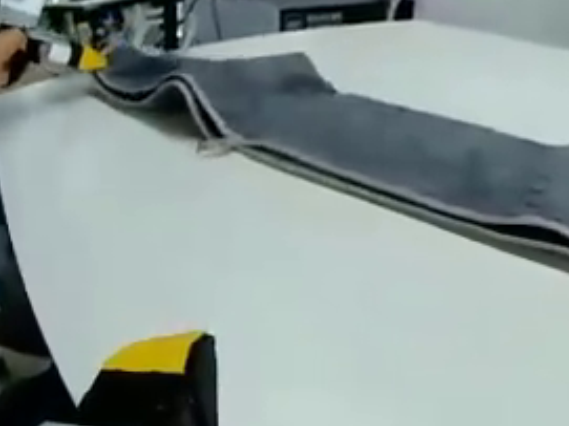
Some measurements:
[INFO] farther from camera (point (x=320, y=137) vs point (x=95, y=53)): Point (x=95, y=53)
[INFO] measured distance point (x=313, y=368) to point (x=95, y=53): 52.7 centimetres
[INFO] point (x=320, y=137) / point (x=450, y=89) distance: 27.9 centimetres
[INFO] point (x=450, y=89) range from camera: 56.3 centimetres
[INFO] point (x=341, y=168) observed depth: 34.0 centimetres
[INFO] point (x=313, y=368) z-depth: 19.4 centimetres
